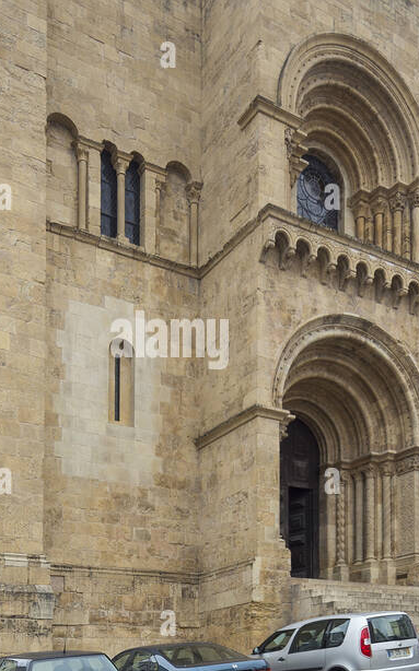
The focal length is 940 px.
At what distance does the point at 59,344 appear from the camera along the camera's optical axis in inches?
764

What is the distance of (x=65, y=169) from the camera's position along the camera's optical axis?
20745mm

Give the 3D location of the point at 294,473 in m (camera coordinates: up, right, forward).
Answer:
(-3.45, 2.12, 23.45)

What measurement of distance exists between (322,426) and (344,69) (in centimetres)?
870

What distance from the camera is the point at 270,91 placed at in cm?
2094

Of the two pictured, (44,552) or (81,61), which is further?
(81,61)

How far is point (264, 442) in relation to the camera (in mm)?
18969

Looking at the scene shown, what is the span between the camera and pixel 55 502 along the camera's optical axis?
61.1 ft

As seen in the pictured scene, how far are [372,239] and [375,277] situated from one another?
2373 millimetres

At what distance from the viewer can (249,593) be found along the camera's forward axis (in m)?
18.0

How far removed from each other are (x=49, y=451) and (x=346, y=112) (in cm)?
1142

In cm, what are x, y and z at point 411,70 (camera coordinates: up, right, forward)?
(663, 507, 2439)

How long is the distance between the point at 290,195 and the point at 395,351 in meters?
4.43

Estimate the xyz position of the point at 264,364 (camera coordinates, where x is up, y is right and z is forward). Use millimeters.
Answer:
(-605, 1116, 19423)

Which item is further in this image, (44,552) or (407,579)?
(407,579)

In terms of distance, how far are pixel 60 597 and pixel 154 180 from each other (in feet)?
31.7

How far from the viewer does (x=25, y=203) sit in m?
18.3

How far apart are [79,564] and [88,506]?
3.89 feet

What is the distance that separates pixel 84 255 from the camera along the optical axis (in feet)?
66.7

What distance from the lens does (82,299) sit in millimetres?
20015
